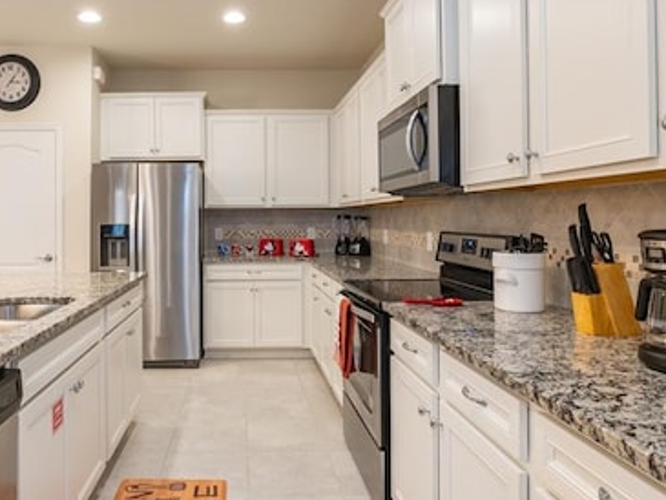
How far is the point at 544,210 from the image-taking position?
2209mm

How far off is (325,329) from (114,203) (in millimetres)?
2022

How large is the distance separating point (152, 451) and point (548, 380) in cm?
223

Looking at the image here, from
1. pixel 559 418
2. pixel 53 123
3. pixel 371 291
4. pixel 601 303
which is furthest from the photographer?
pixel 53 123

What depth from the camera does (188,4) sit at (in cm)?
328

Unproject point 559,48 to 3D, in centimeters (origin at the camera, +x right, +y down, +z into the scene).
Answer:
(62, -57, 154)

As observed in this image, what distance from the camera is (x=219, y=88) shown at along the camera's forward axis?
4.82 m

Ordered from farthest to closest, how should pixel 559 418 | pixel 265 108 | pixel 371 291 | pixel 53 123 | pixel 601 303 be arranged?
1. pixel 265 108
2. pixel 53 123
3. pixel 371 291
4. pixel 601 303
5. pixel 559 418

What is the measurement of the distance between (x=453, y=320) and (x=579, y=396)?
0.72 metres

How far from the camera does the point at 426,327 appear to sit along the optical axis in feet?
5.66

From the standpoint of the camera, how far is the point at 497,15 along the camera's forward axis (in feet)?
5.97

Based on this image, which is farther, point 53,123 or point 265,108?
point 265,108

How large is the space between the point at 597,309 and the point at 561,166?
404 millimetres

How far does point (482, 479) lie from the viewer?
1.43 metres

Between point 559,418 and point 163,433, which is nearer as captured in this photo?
point 559,418

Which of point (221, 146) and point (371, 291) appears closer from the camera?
point (371, 291)

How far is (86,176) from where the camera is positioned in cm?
409

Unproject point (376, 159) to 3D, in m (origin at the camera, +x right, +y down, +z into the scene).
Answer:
(0.25, -0.58, 3.33)

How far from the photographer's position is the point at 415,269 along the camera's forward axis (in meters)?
3.69

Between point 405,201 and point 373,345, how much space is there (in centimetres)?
171

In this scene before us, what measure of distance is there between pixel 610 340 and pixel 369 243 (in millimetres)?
3364

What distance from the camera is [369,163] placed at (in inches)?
141

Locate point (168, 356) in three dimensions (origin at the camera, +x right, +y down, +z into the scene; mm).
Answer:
(-1383, 885, 4167)
